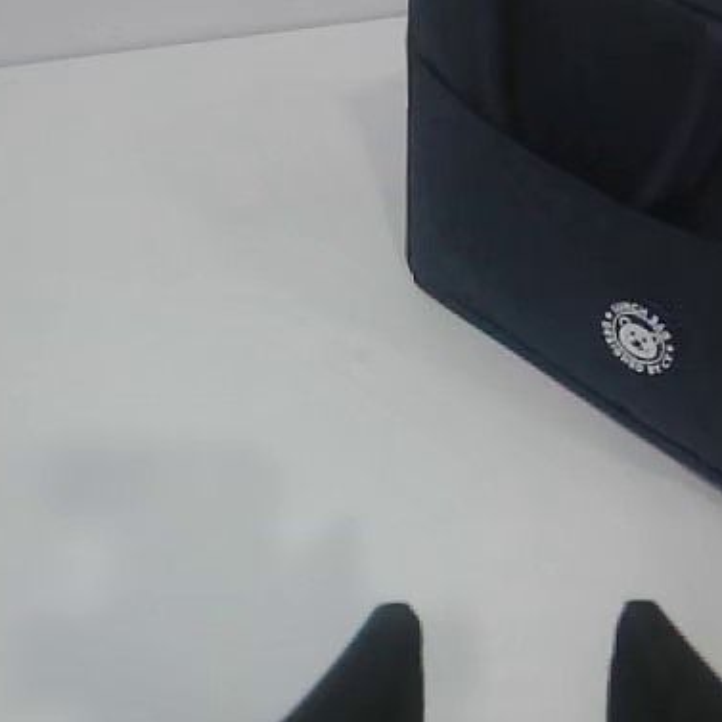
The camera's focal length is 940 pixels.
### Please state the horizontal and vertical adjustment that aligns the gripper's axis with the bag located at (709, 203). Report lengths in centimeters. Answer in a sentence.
Lining the jaws up with the bag requires a translation of 6.9 cm right and 2.6 cm up.

